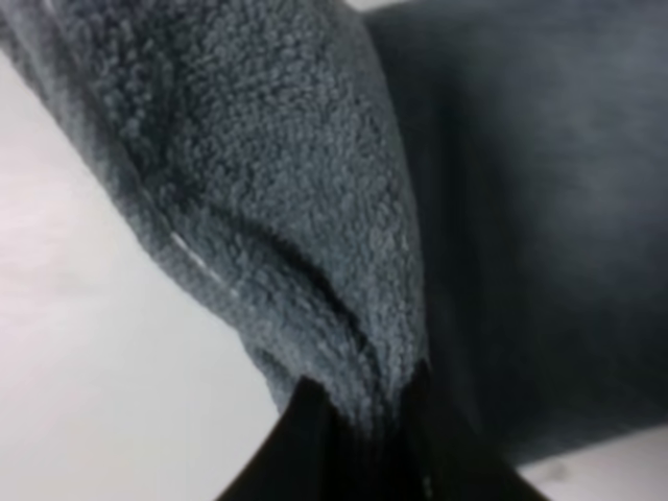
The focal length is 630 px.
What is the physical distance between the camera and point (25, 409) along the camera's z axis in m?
0.26

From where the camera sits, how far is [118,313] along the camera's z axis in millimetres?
255

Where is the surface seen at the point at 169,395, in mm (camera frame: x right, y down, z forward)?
(-66, 60, 259)

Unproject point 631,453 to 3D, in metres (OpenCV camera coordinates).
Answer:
(0.121, 0.083, 0.258)

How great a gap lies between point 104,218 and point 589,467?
0.22 meters

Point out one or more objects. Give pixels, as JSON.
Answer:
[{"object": "terry cloth", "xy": [314, 209]}]

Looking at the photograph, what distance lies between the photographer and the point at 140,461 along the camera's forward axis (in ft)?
0.85

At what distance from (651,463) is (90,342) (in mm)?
232

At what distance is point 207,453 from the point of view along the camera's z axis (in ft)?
0.85

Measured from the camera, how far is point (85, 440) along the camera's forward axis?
259 millimetres

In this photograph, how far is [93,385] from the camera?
0.846ft

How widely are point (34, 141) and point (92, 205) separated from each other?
0.106ft

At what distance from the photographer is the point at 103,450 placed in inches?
10.23

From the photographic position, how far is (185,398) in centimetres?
25.9

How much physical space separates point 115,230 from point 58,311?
0.04 m
